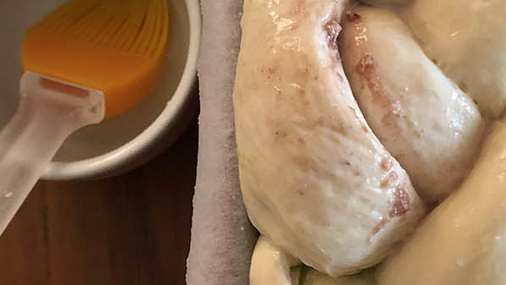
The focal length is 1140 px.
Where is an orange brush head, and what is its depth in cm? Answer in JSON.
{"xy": [104, 41], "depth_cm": 30.9}
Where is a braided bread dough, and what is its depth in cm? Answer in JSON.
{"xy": [474, 186], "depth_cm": 24.5}
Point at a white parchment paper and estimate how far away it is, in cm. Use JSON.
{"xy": [234, 236], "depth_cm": 27.4}
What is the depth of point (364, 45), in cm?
25.0
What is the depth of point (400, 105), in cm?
24.4
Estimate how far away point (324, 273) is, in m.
0.26
